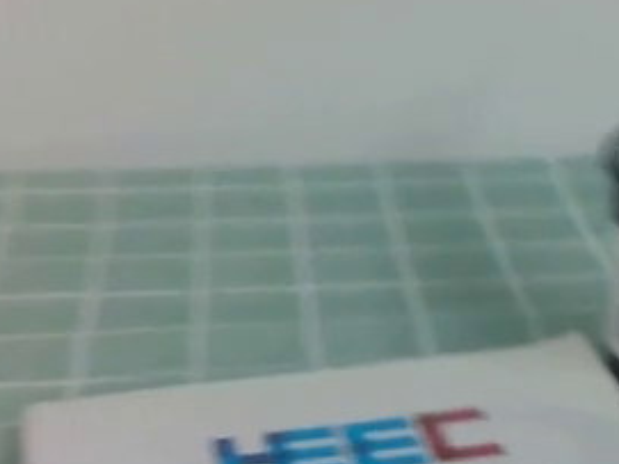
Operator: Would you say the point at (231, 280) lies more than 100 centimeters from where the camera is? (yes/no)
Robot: No
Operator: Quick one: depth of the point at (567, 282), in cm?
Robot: 63.0
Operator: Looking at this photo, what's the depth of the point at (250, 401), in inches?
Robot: 20.4
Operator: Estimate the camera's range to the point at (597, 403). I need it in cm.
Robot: 51.0
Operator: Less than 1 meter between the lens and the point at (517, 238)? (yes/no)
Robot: Yes
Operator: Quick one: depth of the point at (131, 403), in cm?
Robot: 51.9
